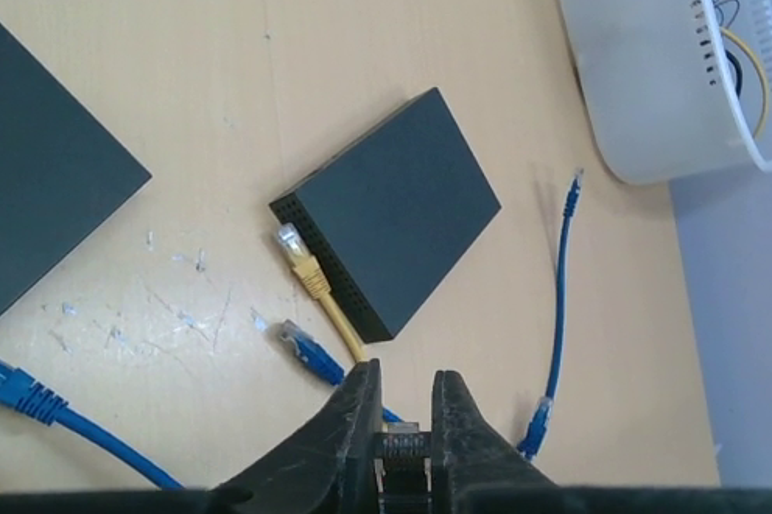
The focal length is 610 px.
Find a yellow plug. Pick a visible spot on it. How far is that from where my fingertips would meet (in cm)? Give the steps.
Where the fingertips would meet: at (409, 379), depth ≈ 14.9 cm
Yellow plug: at (307, 268), depth ≈ 33.0 cm
Ahead = object depth - fingertip depth = 33.0 - 14.9 = 18.1 cm
Right of the fingertips ≈ -6.2 cm
Down from the fingertips ≈ -4.0 cm
Distance = sqrt(ahead^2 + right^2 + down^2) = sqrt(18.1^2 + (-6.2)^2 + (-4.0)^2) = 19.5 cm
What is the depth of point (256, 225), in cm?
32.2
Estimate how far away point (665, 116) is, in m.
0.573
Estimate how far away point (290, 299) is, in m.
0.330
